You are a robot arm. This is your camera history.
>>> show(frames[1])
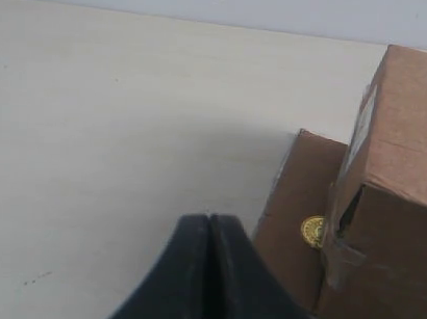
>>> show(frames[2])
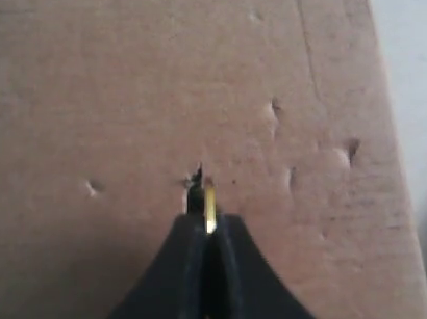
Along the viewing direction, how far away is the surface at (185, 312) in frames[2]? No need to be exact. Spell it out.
Eight centimetres.
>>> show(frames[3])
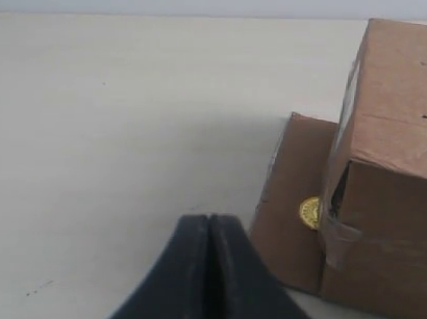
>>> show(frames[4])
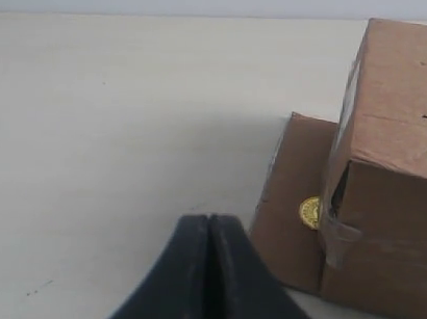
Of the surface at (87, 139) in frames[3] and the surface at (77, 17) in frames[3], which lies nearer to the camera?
The surface at (87, 139) in frames[3].
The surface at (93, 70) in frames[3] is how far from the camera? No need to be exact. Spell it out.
Fifty-five centimetres.
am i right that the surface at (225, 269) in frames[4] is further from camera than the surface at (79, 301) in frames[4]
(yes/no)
No.
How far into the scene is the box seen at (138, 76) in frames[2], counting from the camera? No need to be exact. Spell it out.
Sixteen centimetres.
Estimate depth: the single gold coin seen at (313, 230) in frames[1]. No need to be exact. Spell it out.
Thirty-eight centimetres.
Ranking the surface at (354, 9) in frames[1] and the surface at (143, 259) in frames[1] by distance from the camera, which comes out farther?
The surface at (354, 9) in frames[1].
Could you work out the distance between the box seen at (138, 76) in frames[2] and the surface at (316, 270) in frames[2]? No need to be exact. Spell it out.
Eight centimetres.
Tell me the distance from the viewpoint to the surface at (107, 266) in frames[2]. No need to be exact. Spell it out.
Fifteen centimetres.
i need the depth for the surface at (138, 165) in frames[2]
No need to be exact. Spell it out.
Sixteen centimetres.
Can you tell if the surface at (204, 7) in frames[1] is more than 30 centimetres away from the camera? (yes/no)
Yes.
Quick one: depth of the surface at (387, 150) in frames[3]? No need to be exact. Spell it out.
Twenty-seven centimetres.
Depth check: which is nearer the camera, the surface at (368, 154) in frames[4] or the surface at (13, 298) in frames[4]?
The surface at (368, 154) in frames[4].
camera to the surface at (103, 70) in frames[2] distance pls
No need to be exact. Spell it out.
Sixteen centimetres.
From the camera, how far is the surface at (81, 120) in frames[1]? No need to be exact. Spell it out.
Forty-seven centimetres.
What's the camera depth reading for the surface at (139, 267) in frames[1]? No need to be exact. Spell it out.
Thirty-five centimetres.
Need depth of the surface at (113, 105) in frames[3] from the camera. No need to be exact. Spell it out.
Fifty centimetres.
